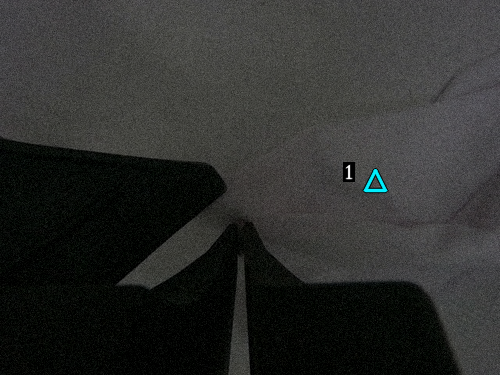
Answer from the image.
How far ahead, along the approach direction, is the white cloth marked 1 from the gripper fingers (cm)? The fingertips would draw even with the white cloth marked 1 after a forward move of 2.1 cm.
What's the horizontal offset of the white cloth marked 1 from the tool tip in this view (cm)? Relative to the jaws, the side-to-side position of the white cloth marked 1 is 6.7 cm to the right.
